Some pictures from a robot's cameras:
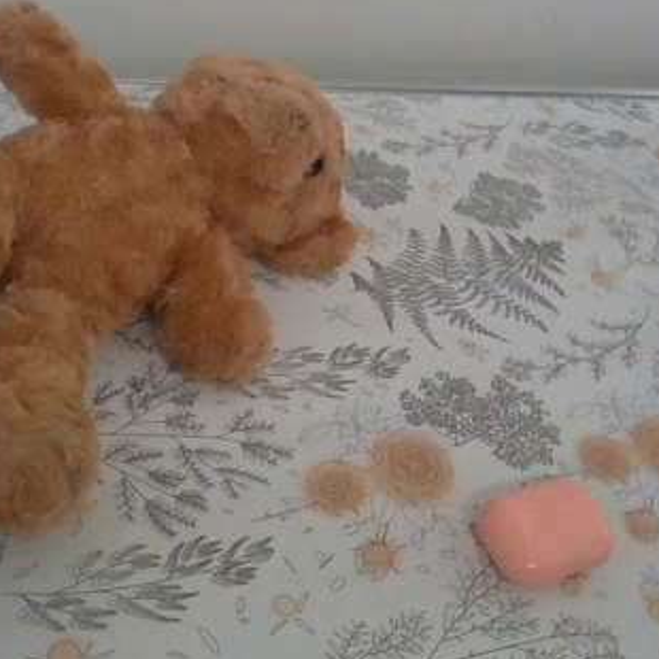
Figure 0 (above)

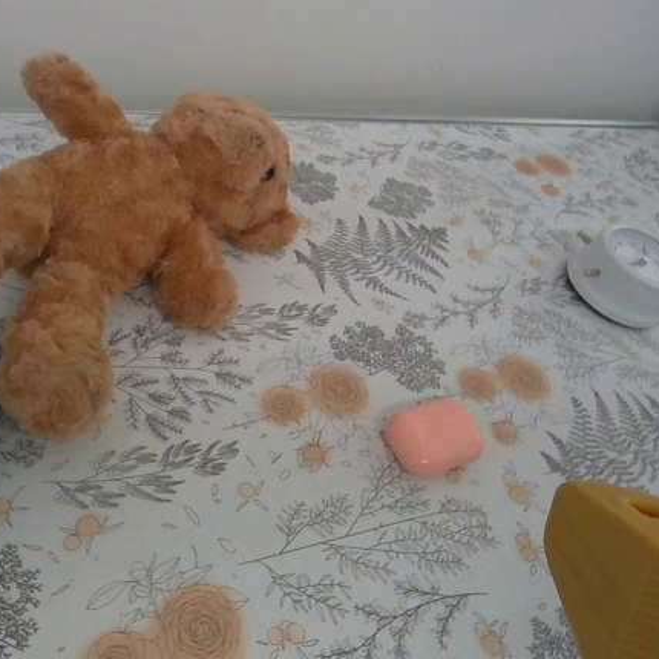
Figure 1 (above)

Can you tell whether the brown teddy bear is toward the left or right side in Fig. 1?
left
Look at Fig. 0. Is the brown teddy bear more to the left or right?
left
